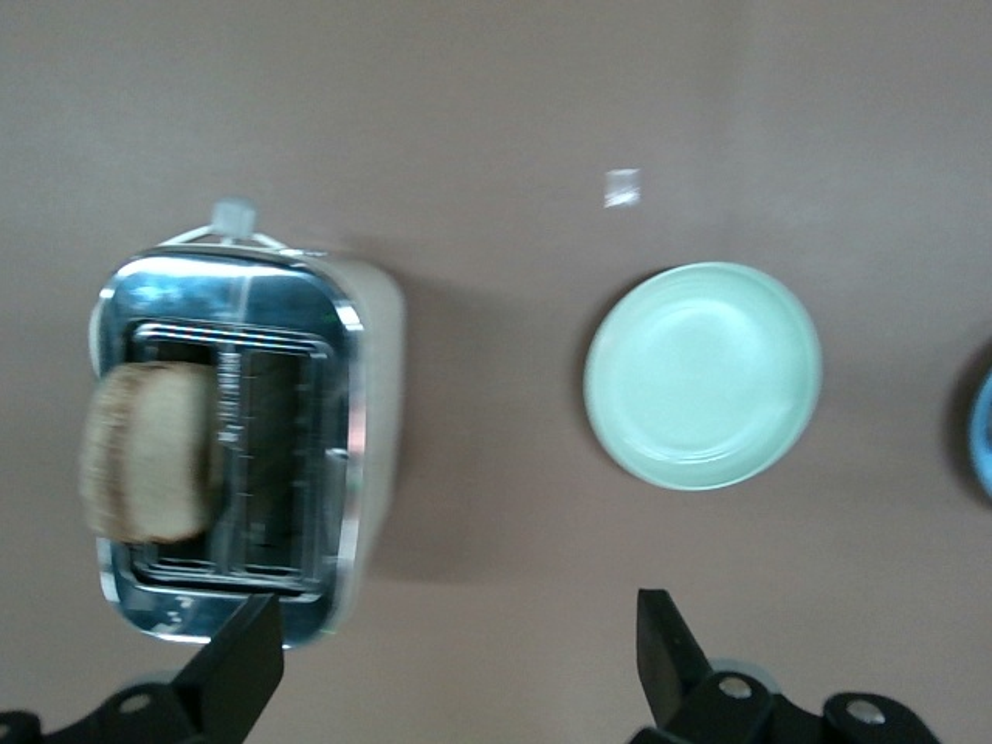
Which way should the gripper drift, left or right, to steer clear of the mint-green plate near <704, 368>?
left
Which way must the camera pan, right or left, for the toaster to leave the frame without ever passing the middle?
right
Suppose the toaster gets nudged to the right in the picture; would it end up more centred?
yes
